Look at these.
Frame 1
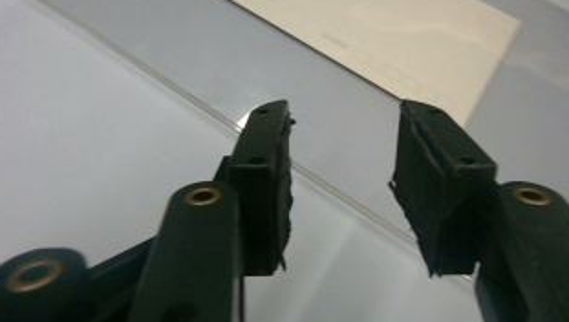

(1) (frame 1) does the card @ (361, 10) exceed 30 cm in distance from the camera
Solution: No.
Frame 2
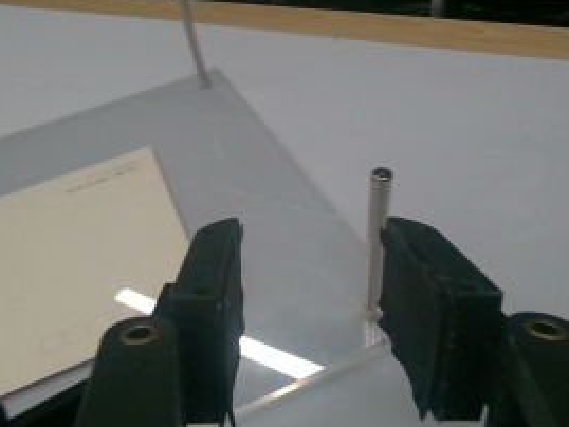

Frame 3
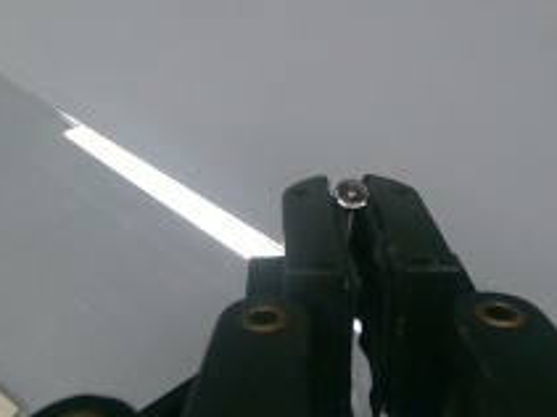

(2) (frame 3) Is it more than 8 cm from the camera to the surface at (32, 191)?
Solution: Yes.
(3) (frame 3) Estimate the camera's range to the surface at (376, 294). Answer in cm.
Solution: 8.5
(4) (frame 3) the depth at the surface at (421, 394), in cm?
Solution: 7.9
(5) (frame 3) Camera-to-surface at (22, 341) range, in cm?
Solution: 15.2
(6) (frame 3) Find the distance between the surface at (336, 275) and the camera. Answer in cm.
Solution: 7.7
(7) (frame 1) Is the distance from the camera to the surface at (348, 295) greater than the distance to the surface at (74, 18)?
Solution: No.
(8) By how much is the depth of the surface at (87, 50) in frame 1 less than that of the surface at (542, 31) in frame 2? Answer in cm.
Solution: 18.9
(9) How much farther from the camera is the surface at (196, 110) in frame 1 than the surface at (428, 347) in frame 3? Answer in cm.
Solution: 10.4
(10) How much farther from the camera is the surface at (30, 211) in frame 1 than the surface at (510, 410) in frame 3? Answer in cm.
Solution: 9.1
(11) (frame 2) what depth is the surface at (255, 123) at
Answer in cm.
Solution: 29.4
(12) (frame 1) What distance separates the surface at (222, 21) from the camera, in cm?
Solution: 22.1
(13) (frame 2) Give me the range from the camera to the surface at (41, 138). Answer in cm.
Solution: 30.8
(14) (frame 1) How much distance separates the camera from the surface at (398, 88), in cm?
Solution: 20.5
